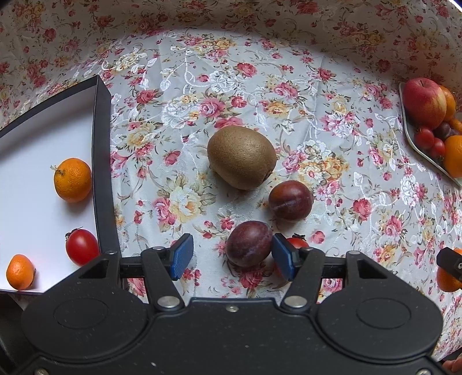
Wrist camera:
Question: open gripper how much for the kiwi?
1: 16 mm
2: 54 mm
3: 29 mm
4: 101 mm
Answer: 2: 54 mm

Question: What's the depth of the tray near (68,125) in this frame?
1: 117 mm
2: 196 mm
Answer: 2: 196 mm

